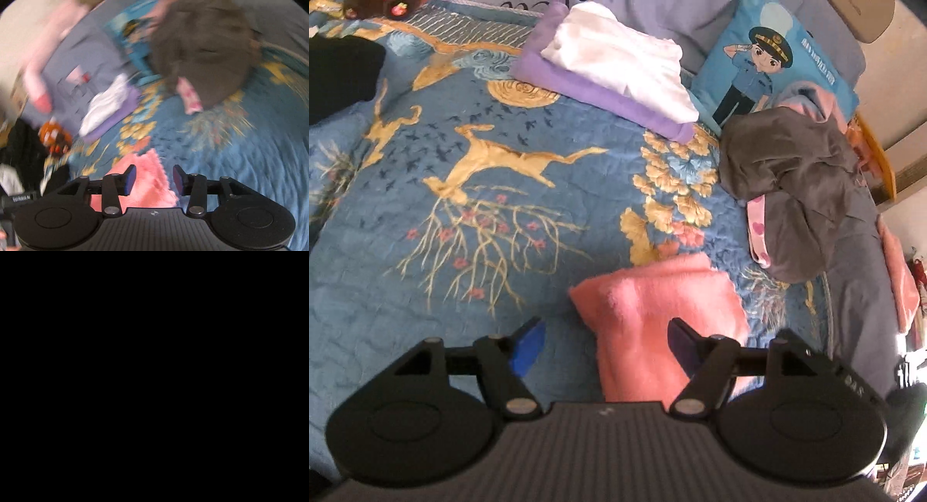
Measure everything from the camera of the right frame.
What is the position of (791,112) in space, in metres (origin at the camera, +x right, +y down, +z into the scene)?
(0.328, -0.246, 0.383)

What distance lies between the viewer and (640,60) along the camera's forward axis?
1.017 ft

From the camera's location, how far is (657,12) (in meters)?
0.413

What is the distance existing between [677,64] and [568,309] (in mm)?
425

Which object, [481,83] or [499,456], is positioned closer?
[499,456]

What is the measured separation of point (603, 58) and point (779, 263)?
390mm

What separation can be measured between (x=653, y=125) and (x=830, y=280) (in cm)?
52.0

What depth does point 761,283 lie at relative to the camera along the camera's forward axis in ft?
1.230

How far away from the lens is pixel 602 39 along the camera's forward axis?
0.954 ft

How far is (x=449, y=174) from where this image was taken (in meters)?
0.233

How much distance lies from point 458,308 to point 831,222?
61.6 centimetres

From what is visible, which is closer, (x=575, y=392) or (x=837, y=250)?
(x=575, y=392)

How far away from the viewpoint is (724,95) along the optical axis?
0.442 meters

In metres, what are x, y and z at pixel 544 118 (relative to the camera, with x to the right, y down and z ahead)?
(-0.072, -0.156, 0.304)

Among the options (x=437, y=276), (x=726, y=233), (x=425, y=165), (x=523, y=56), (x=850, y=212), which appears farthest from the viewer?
(x=850, y=212)

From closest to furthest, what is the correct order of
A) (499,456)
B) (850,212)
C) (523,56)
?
1. (499,456)
2. (523,56)
3. (850,212)

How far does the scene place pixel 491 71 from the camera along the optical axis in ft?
1.007

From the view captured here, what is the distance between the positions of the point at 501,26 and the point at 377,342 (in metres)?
0.516

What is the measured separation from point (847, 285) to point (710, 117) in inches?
18.25

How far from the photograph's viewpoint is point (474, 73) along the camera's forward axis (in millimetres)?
296

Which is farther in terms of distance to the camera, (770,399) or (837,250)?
(837,250)

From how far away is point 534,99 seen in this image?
0.313 meters

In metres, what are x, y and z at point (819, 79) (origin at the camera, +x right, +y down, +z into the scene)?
(0.463, -0.375, 0.401)
